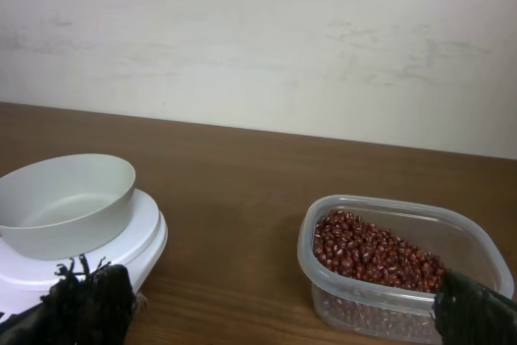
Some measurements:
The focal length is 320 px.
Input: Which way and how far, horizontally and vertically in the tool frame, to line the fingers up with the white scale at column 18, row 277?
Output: 218 mm to the left, 114 mm down
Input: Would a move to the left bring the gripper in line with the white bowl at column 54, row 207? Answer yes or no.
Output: yes
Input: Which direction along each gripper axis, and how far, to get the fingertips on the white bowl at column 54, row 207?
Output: 241 mm to the left, 100 mm down, 203 mm forward
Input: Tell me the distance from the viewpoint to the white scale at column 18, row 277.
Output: 253 mm
